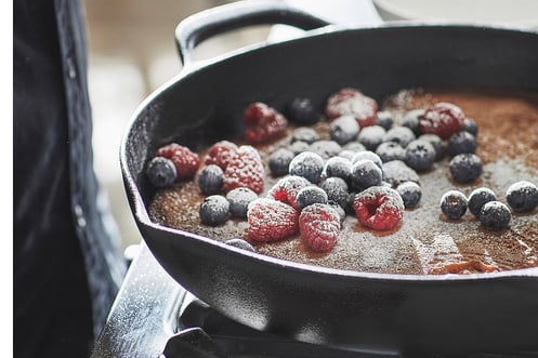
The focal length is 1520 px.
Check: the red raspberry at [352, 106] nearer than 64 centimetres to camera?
nope
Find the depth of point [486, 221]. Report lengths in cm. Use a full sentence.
From where the picture was taken, point [486, 221] is about 72.0 centimetres away.
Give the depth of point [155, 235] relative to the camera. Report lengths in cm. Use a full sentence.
Looking through the camera, point [155, 235] is about 63.6 centimetres away.
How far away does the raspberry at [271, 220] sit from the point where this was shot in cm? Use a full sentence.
In camera coordinates, the raspberry at [271, 220] has a depth of 71.1 centimetres.
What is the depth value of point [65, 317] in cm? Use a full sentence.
The picture puts point [65, 317] at a depth of 102.4 centimetres.
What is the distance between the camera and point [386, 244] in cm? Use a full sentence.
Measured from the camera, point [386, 244] is 70.7 centimetres away.
